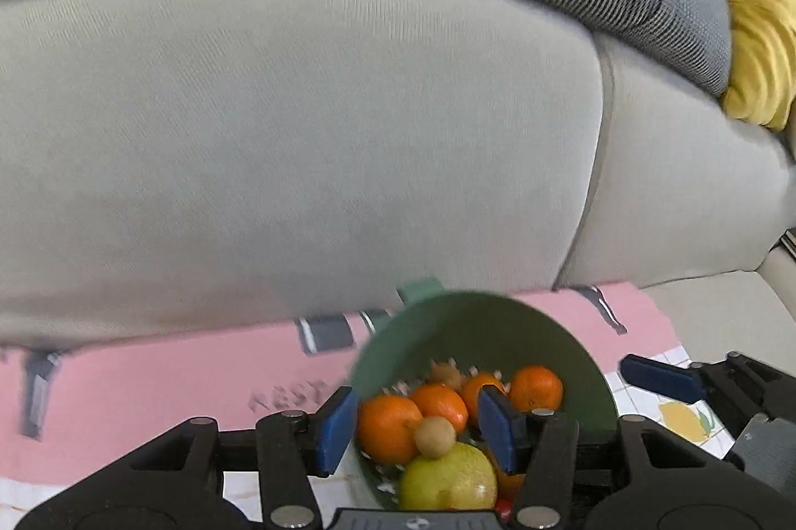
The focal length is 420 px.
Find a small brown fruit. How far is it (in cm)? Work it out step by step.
Location: (436, 436)
Edge pixels: (416, 446), (453, 427)
Span in the image = √((453 − 416)² + (446 − 427)²) = 42 px
Physical span ≈ 2.4 cm
Distance = focal length × physical span / span in the image = 420 × 2.4 / 42 = 24.0 cm
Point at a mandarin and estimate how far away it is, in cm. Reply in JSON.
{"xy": [388, 427], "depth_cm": 24.9}
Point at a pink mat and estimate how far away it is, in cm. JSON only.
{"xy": [152, 370], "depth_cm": 26.5}
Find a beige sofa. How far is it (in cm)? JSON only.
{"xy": [280, 146], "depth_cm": 26.1}
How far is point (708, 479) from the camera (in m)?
0.06
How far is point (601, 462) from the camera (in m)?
0.09
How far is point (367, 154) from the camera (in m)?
0.29
